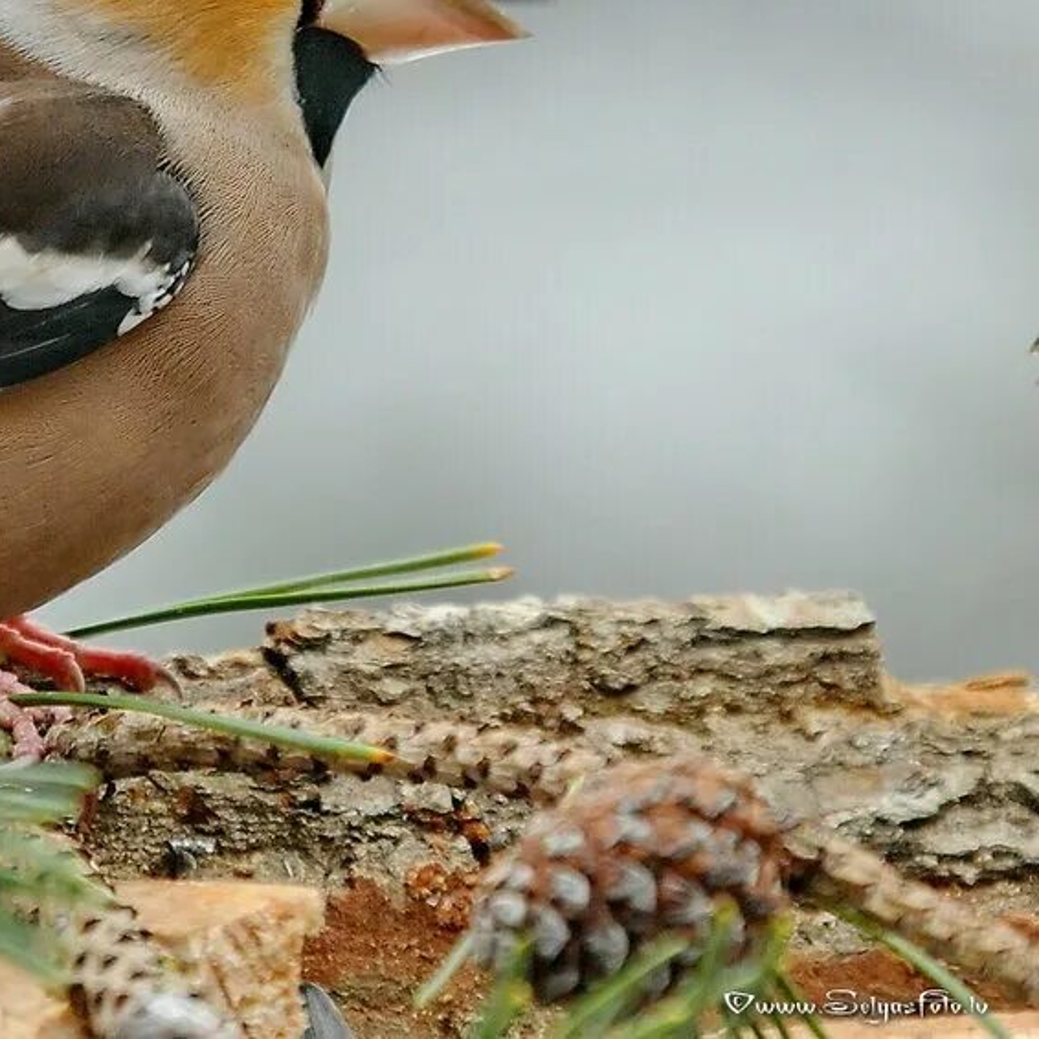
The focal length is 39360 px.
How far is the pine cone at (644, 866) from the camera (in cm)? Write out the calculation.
Endpoints: (465, 936), (784, 850)
Physical size ≈ 3.1 cm
Size in pixels = √((784 - 465)² + (936 - 850)²) = 330 px
Depth = focal length · physical size / size in pixels = 39360 · 3.1 / 330 = 369.7 cm
